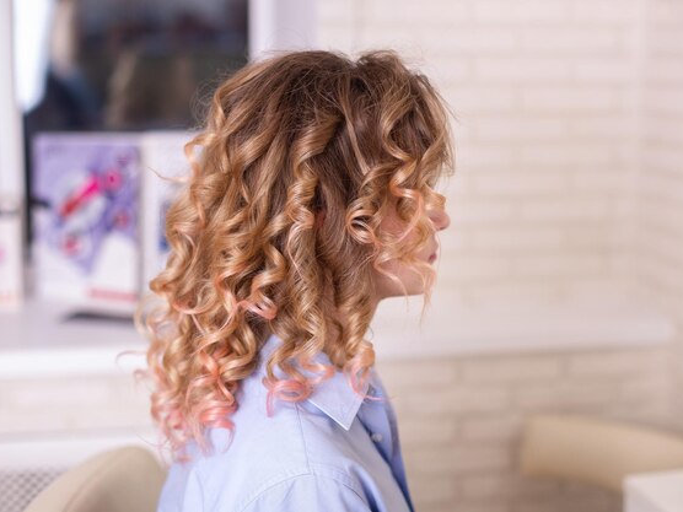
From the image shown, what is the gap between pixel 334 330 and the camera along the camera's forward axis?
1.29m

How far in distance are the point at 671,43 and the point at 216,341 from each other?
4.77 ft

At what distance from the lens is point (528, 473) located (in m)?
2.20

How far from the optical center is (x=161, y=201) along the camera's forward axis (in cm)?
236

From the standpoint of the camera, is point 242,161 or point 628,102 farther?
point 628,102

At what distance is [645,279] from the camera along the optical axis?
2423 millimetres

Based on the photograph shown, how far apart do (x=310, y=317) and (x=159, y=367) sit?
13.2 inches

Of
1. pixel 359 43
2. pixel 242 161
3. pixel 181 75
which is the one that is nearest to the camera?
pixel 242 161

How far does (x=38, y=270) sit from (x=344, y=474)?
1573 millimetres

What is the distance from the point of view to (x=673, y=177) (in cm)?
227

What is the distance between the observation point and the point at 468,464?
2.38 m

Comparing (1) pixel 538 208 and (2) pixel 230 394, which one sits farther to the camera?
(1) pixel 538 208

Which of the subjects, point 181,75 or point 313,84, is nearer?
point 313,84

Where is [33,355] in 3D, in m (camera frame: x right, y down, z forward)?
(-0.66, 0.21, 2.13)

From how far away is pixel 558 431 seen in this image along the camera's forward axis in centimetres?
215

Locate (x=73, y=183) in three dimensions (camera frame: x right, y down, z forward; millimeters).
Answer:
(-661, -179, 2460)

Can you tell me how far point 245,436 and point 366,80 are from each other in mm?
470

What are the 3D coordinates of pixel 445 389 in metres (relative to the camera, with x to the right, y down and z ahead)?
(0.24, 0.31, 2.32)

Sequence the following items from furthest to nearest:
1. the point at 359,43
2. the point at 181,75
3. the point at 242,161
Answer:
1. the point at 181,75
2. the point at 359,43
3. the point at 242,161

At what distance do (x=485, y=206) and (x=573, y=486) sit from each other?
0.73 meters

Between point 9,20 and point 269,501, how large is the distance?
1770 millimetres

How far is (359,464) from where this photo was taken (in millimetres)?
1172

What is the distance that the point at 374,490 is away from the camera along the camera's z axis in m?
1.18
